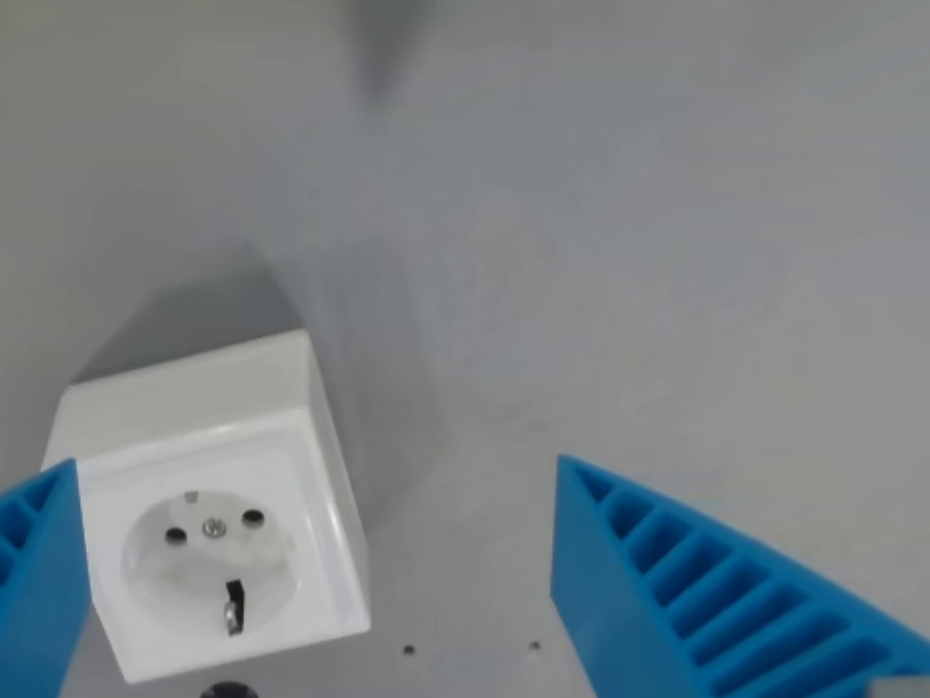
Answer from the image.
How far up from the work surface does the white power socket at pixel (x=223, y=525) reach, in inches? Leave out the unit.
2.0
